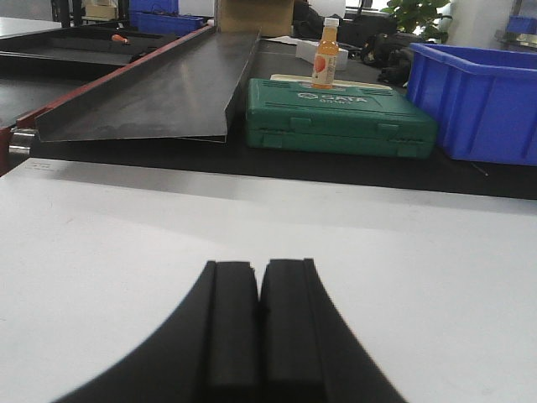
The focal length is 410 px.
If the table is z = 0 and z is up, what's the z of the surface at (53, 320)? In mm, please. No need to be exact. 0
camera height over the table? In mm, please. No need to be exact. 287
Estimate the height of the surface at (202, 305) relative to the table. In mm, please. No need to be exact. 223
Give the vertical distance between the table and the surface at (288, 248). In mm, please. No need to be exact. 0
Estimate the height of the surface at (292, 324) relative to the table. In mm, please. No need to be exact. 225
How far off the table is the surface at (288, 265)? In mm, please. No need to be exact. 224
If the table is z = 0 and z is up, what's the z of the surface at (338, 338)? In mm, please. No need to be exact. 226
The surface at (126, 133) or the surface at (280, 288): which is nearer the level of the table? surface at (126, 133)
